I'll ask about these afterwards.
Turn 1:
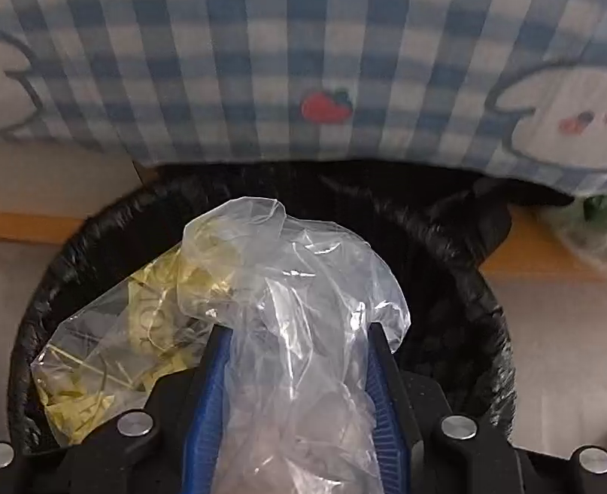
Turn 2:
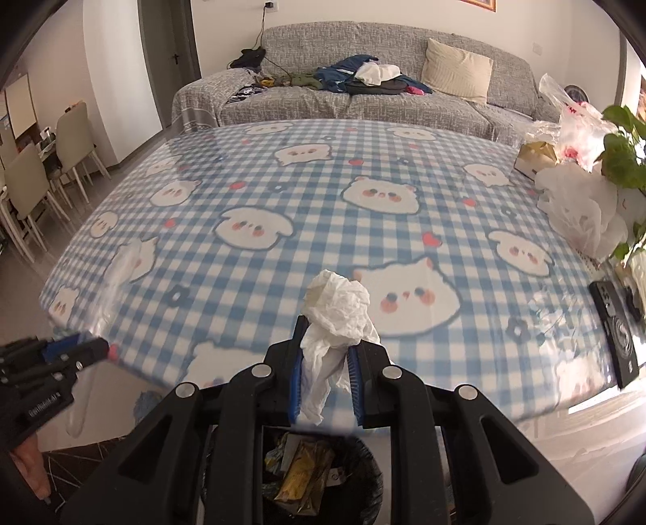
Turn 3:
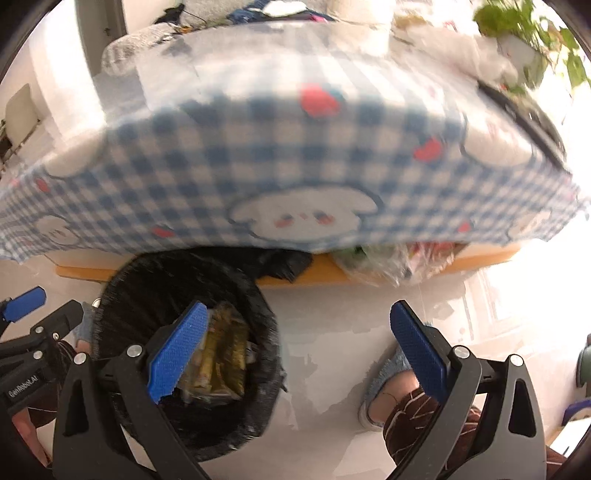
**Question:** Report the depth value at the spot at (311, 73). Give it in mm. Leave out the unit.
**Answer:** 122

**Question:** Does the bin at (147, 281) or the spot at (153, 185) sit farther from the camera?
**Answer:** bin at (147, 281)

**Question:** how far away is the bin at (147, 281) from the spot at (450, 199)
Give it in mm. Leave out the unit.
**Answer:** 403

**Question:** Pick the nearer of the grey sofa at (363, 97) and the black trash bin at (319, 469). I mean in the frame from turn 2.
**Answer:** black trash bin

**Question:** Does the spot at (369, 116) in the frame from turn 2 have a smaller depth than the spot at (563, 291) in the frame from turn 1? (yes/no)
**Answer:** no

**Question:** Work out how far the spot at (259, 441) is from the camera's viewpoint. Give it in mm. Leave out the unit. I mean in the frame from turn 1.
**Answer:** 94

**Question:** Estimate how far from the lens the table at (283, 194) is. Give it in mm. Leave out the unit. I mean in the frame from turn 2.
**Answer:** 325

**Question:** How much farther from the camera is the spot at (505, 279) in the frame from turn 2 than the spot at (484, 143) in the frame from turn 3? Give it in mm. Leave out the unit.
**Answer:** 99

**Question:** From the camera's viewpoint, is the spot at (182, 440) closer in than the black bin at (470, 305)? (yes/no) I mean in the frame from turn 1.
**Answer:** yes

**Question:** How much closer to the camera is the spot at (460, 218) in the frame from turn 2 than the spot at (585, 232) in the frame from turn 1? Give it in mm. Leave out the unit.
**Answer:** 46

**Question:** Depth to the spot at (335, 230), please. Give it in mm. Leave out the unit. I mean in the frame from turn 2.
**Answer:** 274

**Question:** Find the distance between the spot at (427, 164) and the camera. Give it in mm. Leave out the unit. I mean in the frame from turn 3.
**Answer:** 146

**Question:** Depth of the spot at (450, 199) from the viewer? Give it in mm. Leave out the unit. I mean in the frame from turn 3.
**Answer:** 182

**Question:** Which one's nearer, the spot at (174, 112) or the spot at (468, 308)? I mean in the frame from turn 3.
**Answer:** spot at (174, 112)

